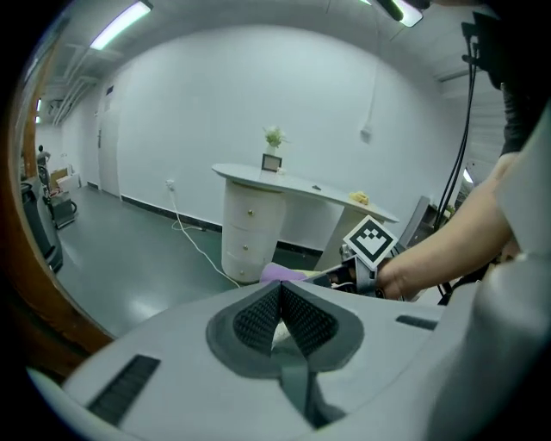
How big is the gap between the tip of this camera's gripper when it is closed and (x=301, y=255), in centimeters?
131.3

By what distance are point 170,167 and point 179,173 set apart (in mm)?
149

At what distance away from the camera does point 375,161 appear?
959mm

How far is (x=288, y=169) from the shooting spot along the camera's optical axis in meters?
1.058

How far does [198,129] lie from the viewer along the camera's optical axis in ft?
3.100

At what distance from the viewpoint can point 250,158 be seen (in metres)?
1.042

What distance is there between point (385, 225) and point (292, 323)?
5.335 ft

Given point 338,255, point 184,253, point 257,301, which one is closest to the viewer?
point 257,301

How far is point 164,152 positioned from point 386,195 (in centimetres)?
232.0

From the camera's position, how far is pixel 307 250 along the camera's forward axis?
134.6 cm

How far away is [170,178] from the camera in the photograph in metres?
1.141

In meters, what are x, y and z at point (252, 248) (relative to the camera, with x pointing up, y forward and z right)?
(-0.181, 0.735, -0.143)

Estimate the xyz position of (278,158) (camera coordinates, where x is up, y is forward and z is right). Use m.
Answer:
(0.437, 0.907, 0.008)

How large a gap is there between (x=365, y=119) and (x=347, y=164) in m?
0.442

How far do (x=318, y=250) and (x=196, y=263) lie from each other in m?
1.169

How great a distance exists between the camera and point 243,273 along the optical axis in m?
0.811

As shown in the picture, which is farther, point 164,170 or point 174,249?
point 164,170

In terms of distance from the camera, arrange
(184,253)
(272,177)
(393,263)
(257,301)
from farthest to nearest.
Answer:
1. (184,253)
2. (272,177)
3. (393,263)
4. (257,301)

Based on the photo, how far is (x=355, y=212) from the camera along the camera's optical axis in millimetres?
722

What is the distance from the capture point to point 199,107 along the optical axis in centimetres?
85.8

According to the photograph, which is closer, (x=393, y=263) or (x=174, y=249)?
(x=393, y=263)

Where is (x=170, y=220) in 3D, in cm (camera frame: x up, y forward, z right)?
(-4.2, 127.5, -126.2)

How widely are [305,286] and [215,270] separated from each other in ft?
3.372

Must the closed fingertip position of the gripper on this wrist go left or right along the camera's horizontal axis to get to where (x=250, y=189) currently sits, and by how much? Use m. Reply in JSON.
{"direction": "left", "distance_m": 0.133}

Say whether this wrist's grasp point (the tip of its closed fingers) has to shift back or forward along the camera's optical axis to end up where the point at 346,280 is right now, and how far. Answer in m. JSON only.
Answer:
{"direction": "forward", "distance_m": 0.074}

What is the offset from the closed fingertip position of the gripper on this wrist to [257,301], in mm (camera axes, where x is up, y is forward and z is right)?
(-1, -35, -21)

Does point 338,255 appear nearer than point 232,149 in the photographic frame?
Yes
